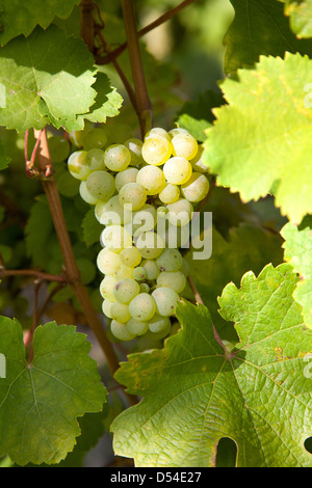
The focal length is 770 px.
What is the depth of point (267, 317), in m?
0.430
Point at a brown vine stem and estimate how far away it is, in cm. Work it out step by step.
Location: (70, 256)
Opposite edges: (34, 132), (130, 402)
Size in the image = sqrt((130 - 34)^2 + (402 - 132)^2) = 287 px
Real size: about 17.8 cm
Depth = focal length * real size / size in the image = 770 * 17.8 / 287 = 47.8 cm
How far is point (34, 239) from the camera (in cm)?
54.7
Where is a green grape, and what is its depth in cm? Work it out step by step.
Location: (111, 212)
Opposite edges: (95, 208), (130, 217)
Size in the image = sqrt((130 - 95)^2 + (217 - 208)^2) = 36 px
Real size: about 2.1 cm
Depth = focal length * real size / size in the image = 770 * 2.1 / 36 = 44.9 cm
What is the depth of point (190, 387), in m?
0.427
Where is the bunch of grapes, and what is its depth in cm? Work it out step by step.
Location: (140, 221)
Opposite edges: (136, 138), (145, 333)
Size in the image = sqrt((145 - 136)^2 + (333 - 138)^2) = 195 px
Real size: about 11.1 cm
Depth = focal length * real size / size in the image = 770 * 11.1 / 195 = 43.8 cm
